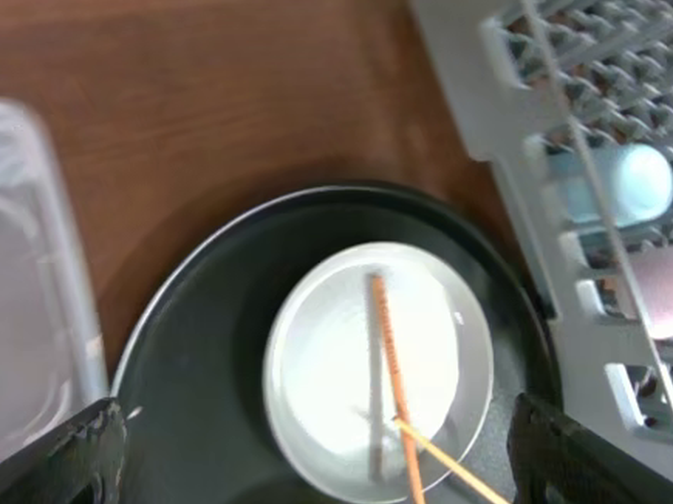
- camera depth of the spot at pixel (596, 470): 69 mm.
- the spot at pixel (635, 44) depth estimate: 509 mm.
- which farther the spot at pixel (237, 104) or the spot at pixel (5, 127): The spot at pixel (237, 104).
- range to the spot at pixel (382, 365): 387 mm.
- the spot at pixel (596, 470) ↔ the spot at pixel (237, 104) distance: 348 mm.
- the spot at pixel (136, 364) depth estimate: 317 mm.
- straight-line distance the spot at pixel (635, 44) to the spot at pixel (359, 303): 398 mm.
